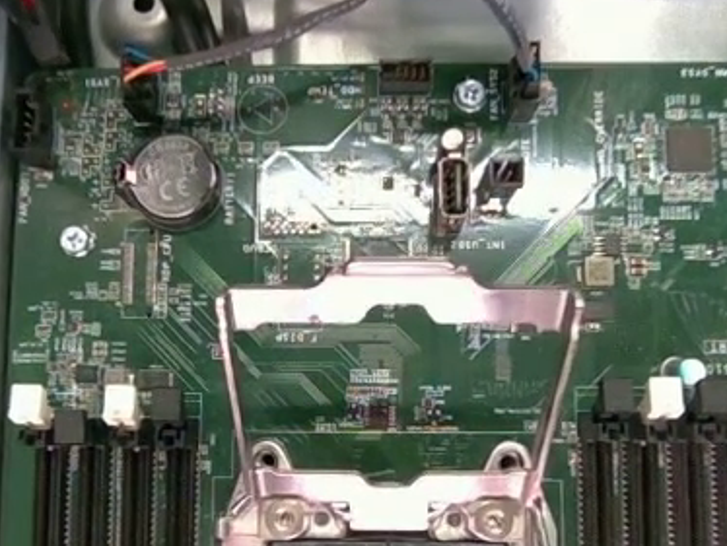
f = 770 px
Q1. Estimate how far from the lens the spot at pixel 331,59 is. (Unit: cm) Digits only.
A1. 21

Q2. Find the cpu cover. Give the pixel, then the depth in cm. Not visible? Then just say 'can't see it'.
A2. 393,284, 13 cm

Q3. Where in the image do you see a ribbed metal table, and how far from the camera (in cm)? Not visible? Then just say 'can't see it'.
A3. can't see it

